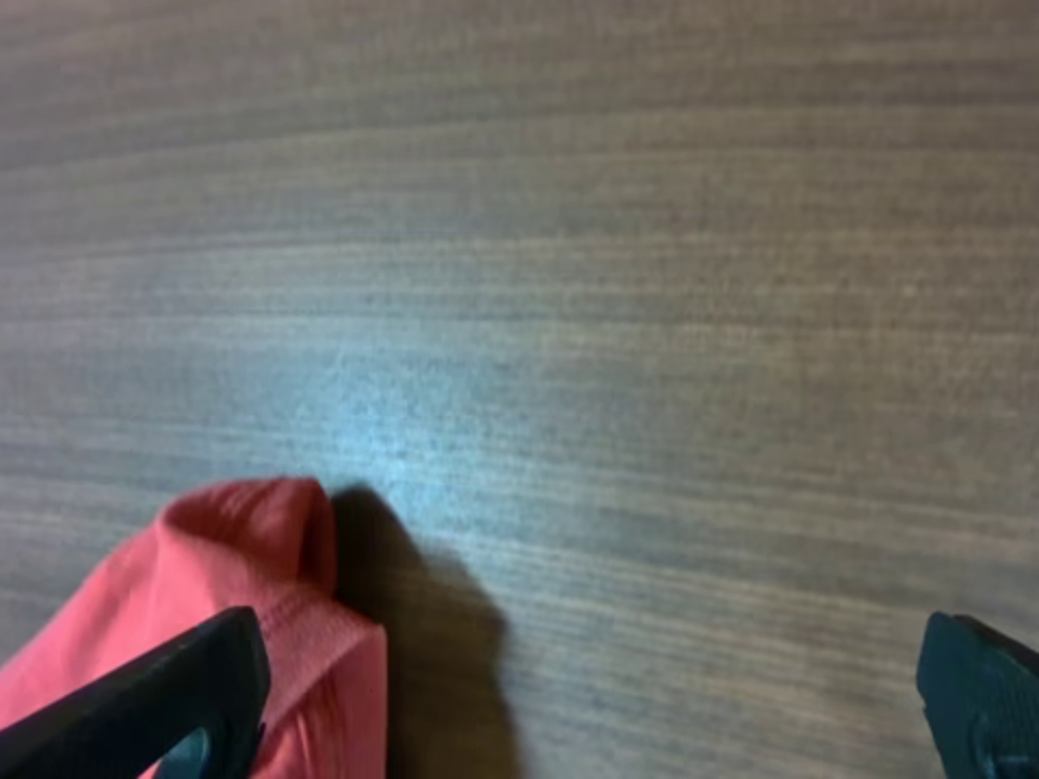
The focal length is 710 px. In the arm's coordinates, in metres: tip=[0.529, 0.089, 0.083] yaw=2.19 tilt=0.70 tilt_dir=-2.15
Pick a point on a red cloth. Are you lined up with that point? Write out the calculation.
Red cloth: at (237, 544)
Spot straight below the gripper: (713, 596)
Offset right in the image ≈ -0.130 m
Offset up in the image ≈ 0.012 m
Image right, in the arm's axes = (cos(yaw), sin(yaw)) = (cos(2.19), sin(2.19)) = (-0.580, 0.814)
Image up, in the arm's axes = (-sin(yaw), cos(yaw)) = (-0.814, -0.580)
Move = offset right × image right + offset up × image up = -0.130 × (-0.580, 0.814) + 0.012 × (-0.814, -0.580) = (0.066, -0.113) m
Target = tip + move = (0.529, 0.089) + (0.066, -0.113) = (0.595, -0.024) m
Length of the move = √(0.066² + (-0.113)²) = 0.131 m
Lined up (within 0.02 m)? 0.131 ≥ 0.02, so no
